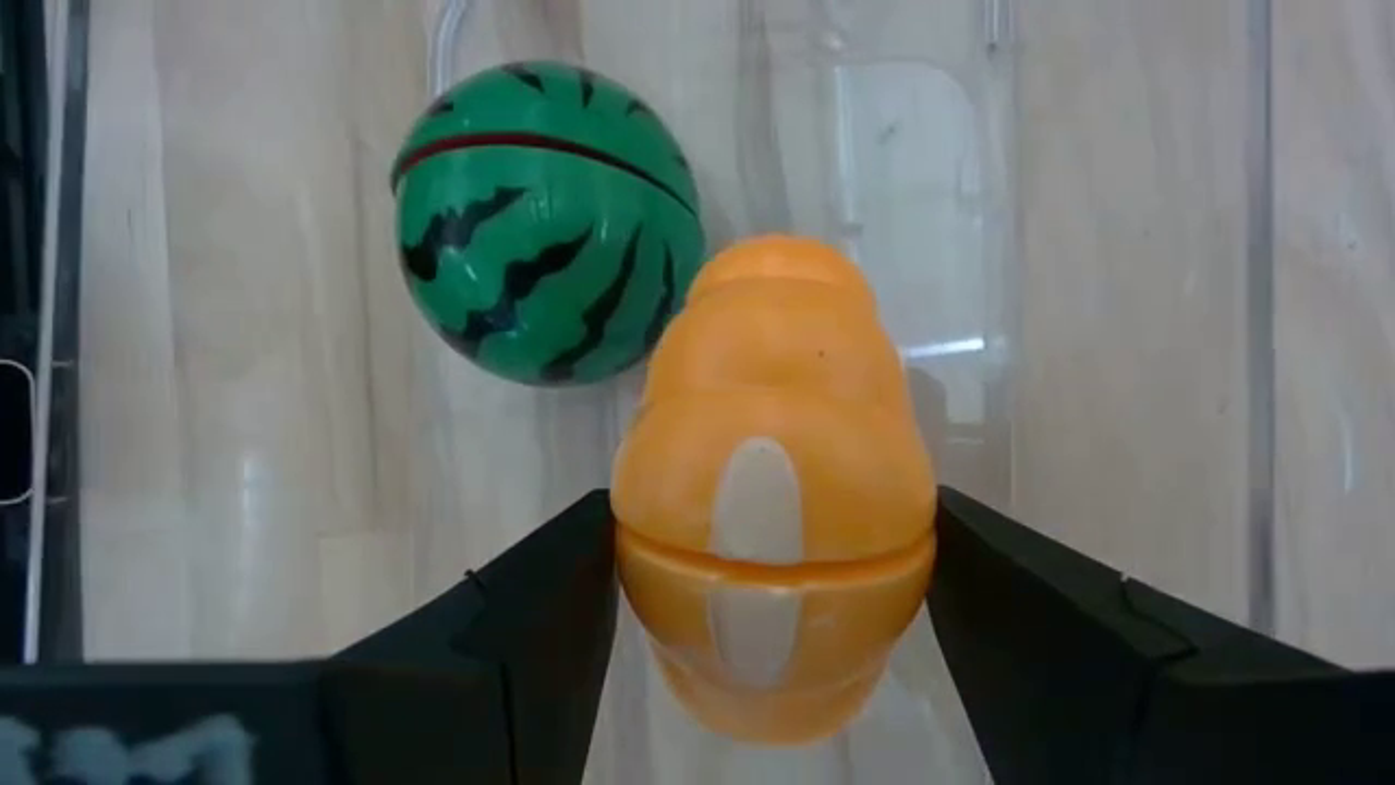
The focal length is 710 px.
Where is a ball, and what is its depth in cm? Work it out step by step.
Pixel: (550, 225)
Edge pixels: (548, 64), (548, 382)
Apparent size = 382 - 64 = 318 px
Physical size ≈ 5.5 cm
Distance = focal length * physical size / apparent size = 710 * 5.5 / 318 = 12.3 cm
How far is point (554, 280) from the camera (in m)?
0.117
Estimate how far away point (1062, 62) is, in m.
0.153
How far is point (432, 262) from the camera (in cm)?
11.7
